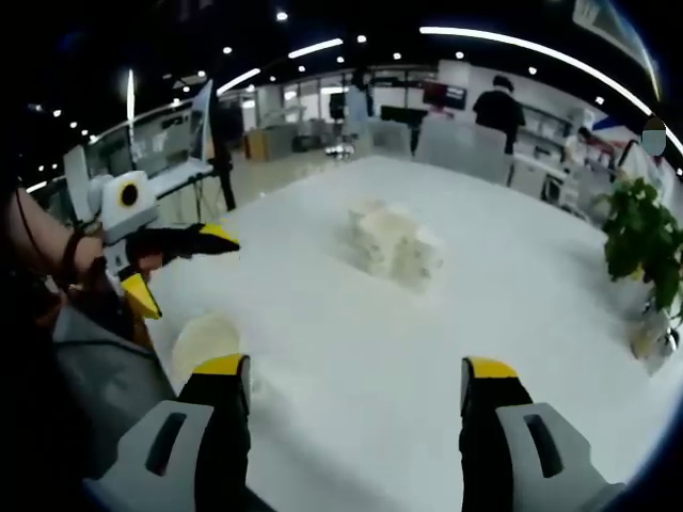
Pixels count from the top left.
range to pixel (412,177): 32.4 in
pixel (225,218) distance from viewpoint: 22.0 in
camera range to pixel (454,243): 17.5 in
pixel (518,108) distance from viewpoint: 53.6 in
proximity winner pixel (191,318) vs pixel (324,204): pixel (191,318)
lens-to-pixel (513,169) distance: 77.6 in
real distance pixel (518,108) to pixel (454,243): 86.2 in
